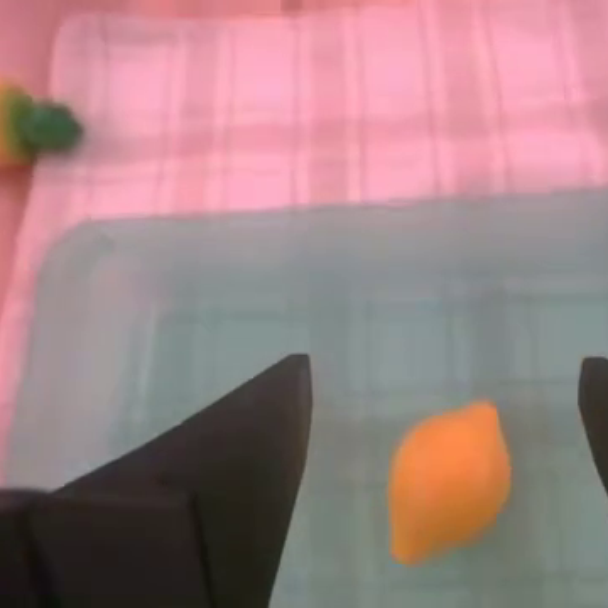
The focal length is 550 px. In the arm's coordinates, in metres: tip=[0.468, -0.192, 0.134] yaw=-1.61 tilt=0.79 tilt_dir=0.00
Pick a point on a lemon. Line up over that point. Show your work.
Lemon: at (443, 482)
Spot straight below the gripper: (425, 463)
Gap right in the image ~ 0.006 m
Gap up in the image ~ -0.007 m
Image right, in the arm's axes = (cos(yaw), sin(yaw)) = (cos(-1.61), sin(-1.61)) = (-0.039, -0.999)
Image up, in the arm's axes = (-sin(yaw), cos(yaw)) = (0.999, -0.039)
Move = gap right * image right + gap up * image up = 0.006 * (-0.039, -0.999) + (-0.007) * (0.999, -0.039) = (-0.007, -0.006) m
Goal = tip + move = (0.468, -0.192) + (-0.007, -0.006) = (0.461, -0.198) m
Distance to move = sqrt((-0.007)**2 + (-0.006)**2) = 0.009 m
Lined up already (within 0.02 m)? 0.009 < 0.02, so yes
